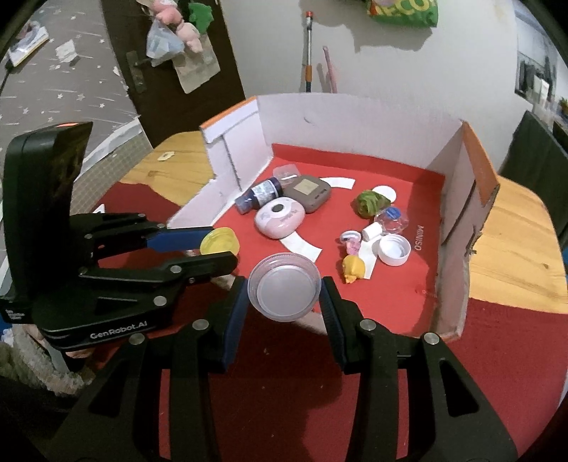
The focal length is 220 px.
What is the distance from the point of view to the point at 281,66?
111.5 centimetres

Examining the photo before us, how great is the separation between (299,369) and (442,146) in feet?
0.890

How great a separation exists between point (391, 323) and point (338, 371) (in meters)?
0.056

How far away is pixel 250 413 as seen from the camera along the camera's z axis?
126 mm

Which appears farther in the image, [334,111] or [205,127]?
[334,111]

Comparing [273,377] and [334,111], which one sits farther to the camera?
[334,111]

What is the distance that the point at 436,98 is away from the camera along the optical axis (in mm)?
774

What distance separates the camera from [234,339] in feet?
0.259

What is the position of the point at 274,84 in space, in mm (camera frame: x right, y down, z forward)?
(-55, -955, 1250)

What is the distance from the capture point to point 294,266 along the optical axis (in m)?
0.130

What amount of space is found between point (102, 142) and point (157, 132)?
34.1 centimetres

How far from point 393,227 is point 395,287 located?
0.063 metres

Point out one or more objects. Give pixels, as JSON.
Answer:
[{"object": "clear lid", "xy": [284, 290]}]

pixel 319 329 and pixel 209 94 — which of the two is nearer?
pixel 319 329

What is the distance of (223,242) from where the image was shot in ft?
0.539

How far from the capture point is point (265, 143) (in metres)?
0.325

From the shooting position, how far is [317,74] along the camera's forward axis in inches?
41.43

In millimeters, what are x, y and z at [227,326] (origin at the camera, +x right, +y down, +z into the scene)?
(-21, 39, 78)
